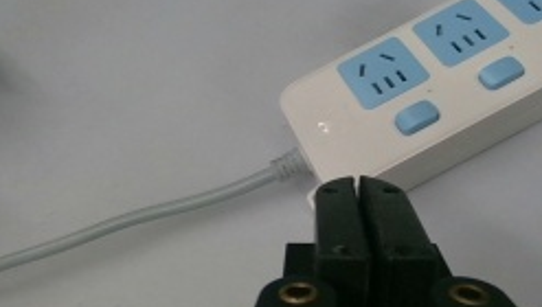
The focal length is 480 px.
depth reading for the spot at (216,93) (centimeters): 30
the spot at (207,198) distance from viewpoint (centimeters): 24
depth reading for the spot at (229,128) (centimeters): 28
z offset the spot at (424,5) from the spot at (275,251) (centimeters): 5
the spot at (16,266) vs the spot at (442,283) nearer: spot at (442,283)
